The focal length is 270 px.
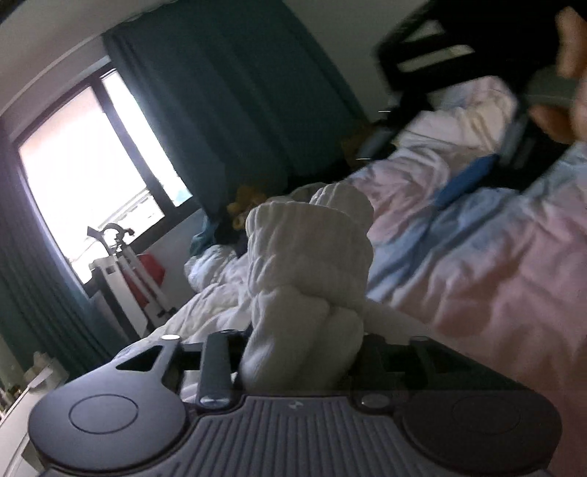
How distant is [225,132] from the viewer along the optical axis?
1508 mm

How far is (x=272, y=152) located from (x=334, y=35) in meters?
1.12

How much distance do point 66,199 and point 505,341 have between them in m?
2.21

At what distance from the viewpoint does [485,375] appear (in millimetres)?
61

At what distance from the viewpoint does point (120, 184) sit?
1.54 metres

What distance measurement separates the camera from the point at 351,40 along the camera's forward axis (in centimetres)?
149.4

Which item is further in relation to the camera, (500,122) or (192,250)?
(192,250)

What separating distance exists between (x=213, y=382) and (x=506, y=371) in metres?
0.17

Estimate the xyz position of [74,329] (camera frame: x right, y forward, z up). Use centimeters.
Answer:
(-143.2, 129.2, -46.8)

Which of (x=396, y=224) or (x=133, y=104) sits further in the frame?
(x=133, y=104)

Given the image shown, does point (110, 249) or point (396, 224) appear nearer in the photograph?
point (396, 224)

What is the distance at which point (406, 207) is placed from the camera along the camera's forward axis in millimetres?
423

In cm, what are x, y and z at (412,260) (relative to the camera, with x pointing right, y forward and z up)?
(13.6, 30.3, -0.4)

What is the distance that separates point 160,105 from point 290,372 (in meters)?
1.77

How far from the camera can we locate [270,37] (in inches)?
59.68

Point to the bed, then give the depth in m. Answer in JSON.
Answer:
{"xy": [495, 278], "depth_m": 0.193}

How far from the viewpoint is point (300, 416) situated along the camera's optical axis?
0.06m

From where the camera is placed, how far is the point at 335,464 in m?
0.04
